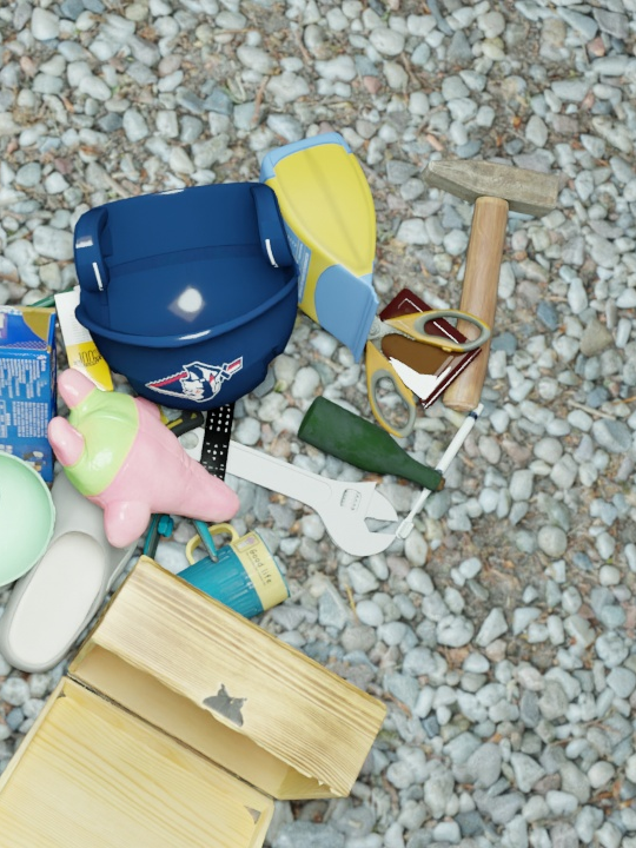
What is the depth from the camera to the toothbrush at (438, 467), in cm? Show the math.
Edge pixels: (480, 403), (397, 539)
Real size parallel to the image plane ~ 18.3 cm
Size in pixels = sqrt((480 - 397)**2 + (539 - 403)**2) = 159 px
Focal length ~ 1080 px
Depth = focal length * real size / size in pixels = 1080 * 18.3 / 159 = 124.3 cm
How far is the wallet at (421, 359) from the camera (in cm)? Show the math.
Edge pixels: (392, 298), (453, 381)
Real size parallel to the image plane ~ 11.8 cm
Size in pixels = sqrt((453 - 392)**2 + (381 - 298)**2) = 103 px
Depth = focal length * real size / size in pixels = 1080 * 11.8 / 103 = 123.7 cm
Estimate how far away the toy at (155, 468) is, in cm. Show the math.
Edge pixels: (67, 368), (203, 520)
Real size parallel to the image plane ~ 21.1 cm
Size in pixels = sqrt((203 - 67)**2 + (520 - 368)**2) = 204 px
Depth = focal length * real size / size in pixels = 1080 * 21.1 / 204 = 111.7 cm
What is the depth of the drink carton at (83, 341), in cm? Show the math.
Edge pixels: (64, 292), (101, 390)
Real size parallel to the image plane ~ 11.6 cm
Size in pixels = sqrt((101 - 64)**2 + (390 - 292)**2) = 105 px
Depth = focal length * real size / size in pixels = 1080 * 11.6 / 105 = 119.3 cm
